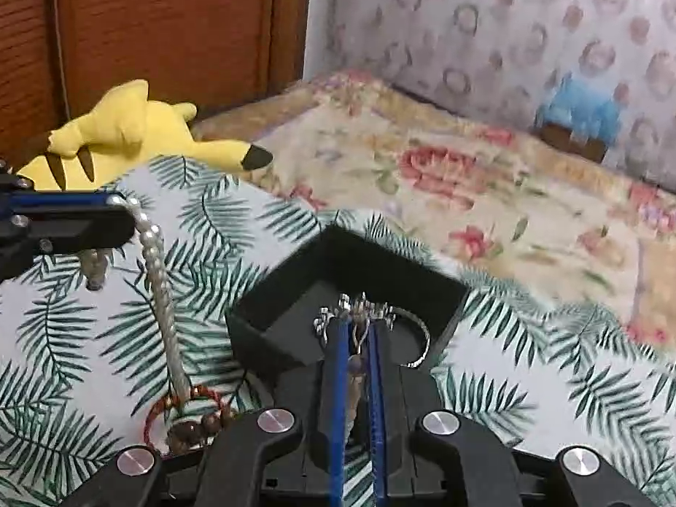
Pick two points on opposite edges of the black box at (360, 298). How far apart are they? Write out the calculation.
Actual span: about 17.4 cm
Edges: (227, 314), (465, 286)
Span in the image = sqrt((465 - 227)^2 + (314 - 286)^2) = 240 px
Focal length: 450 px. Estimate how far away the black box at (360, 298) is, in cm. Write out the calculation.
Distance = focal length * actual span / span in the image = 450 * 17.4 / 240 = 32.6 cm
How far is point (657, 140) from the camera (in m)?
1.668
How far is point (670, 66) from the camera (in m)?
1.510
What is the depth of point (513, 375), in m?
0.331
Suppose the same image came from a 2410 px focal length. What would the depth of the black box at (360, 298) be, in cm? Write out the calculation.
Distance = focal length * actual span / span in the image = 2410 * 17.4 / 240 = 174.7 cm
